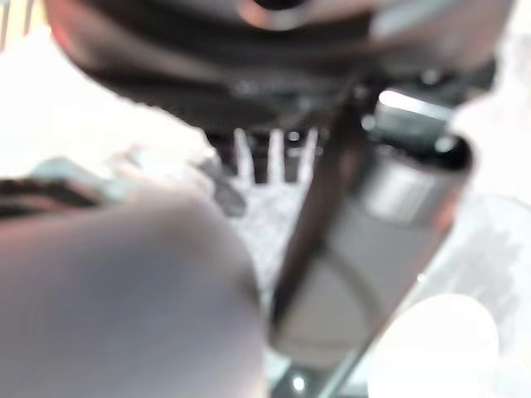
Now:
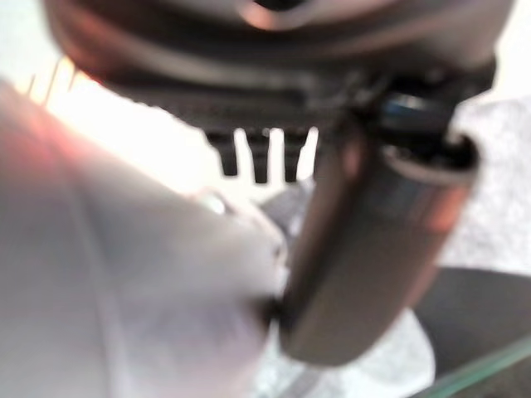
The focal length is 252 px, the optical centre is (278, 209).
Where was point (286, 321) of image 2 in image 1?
on the gripper
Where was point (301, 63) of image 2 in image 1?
on the gripper
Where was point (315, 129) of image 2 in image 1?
on the gripper
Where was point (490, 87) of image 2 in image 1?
on the gripper
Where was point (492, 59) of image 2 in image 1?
on the gripper
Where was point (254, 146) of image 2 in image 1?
on the gripper
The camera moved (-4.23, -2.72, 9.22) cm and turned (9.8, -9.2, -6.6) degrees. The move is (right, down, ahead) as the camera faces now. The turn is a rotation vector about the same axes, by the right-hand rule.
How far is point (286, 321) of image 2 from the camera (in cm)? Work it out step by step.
In image 1: it moves with the camera, so can't triangulate
Depth by eye ≈ 9.2 cm
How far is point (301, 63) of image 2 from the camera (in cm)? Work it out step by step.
In image 1: it moves with the camera, so can't triangulate
Depth by eye ≈ 4.5 cm
